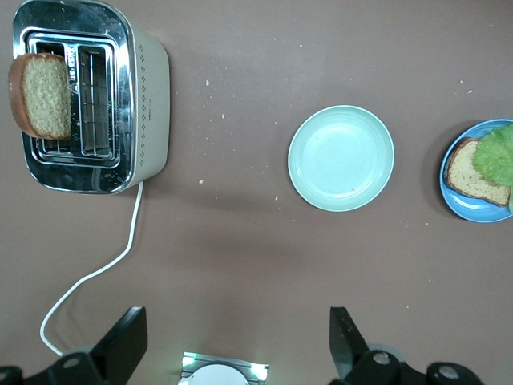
* **est. distance the slice located at (40, 98) to the blue plate located at (473, 208):** 0.739 metres.
* **real length of the slice located at (40, 98):** 0.100 metres.
* **farthest of the slice located at (40, 98) and the blue plate located at (473, 208):** The blue plate.
* **object width the slice located at (40, 98):** 0.069 metres.
